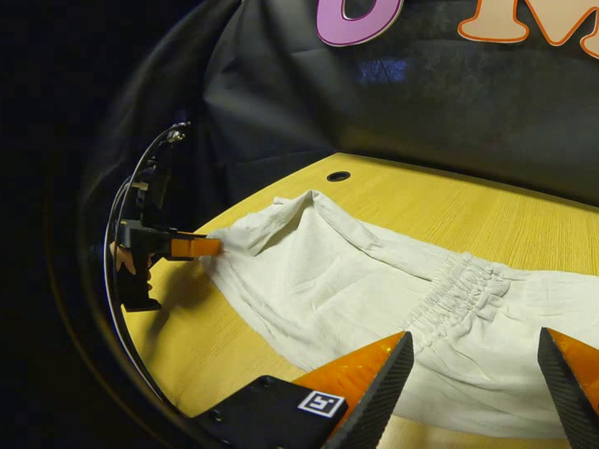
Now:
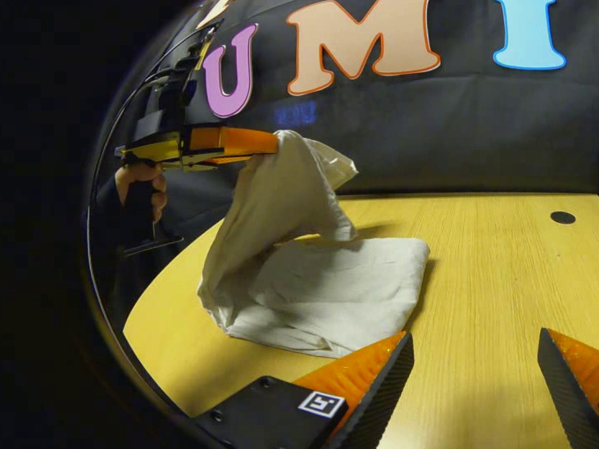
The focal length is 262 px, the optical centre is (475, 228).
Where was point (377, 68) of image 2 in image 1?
[585, 44]
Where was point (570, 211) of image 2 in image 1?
out of view
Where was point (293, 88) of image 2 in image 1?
[467, 28]
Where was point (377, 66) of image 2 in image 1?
[586, 42]
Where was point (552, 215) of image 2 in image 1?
out of view
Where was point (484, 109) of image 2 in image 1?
out of view
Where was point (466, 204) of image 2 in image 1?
out of view
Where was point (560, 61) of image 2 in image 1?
out of view
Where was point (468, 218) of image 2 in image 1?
out of view
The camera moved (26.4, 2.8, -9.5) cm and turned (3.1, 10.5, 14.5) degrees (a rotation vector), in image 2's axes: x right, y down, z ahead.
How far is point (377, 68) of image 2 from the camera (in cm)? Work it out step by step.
Match in image 1: (585, 44)
Lens distortion: too large to triangulate
Depth by eye ~ 46.8 cm
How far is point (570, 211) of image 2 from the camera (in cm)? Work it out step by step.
Match in image 1: out of view, so can't triangulate
Depth by eye ~ 58.5 cm
